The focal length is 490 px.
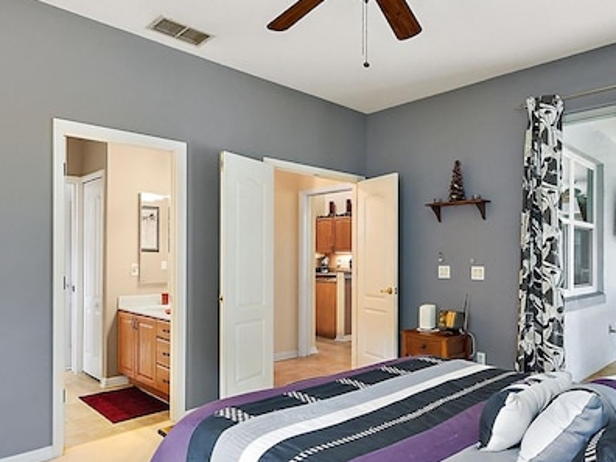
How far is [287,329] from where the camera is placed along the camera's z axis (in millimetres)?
6112

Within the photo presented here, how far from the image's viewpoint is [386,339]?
479 centimetres

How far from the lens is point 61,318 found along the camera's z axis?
10.3 ft

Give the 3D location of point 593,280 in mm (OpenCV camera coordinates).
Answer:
(2316, 406, 3923)

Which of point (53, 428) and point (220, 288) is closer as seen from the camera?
point (53, 428)

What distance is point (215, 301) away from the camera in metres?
3.95

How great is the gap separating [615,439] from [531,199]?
115 inches

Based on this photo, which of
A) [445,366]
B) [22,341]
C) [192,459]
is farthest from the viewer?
[22,341]

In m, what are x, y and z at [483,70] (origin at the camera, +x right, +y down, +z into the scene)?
(1.47, -1.34, 4.08)

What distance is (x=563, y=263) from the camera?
3.90m

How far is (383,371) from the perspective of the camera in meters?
2.39

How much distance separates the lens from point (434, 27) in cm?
335

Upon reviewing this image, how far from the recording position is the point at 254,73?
14.0 feet

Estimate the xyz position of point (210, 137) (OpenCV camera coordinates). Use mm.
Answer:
(-794, -761, 3986)

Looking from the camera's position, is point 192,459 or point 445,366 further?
point 445,366

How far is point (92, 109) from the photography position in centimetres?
332

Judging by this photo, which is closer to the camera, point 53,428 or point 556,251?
point 53,428

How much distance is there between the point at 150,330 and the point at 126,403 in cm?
64

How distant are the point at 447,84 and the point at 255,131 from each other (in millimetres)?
1782

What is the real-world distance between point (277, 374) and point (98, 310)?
1.97m

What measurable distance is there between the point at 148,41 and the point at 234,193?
1280mm

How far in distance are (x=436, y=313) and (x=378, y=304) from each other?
605 millimetres

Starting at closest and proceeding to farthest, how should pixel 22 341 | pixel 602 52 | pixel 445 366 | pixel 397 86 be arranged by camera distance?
pixel 445 366 < pixel 22 341 < pixel 602 52 < pixel 397 86
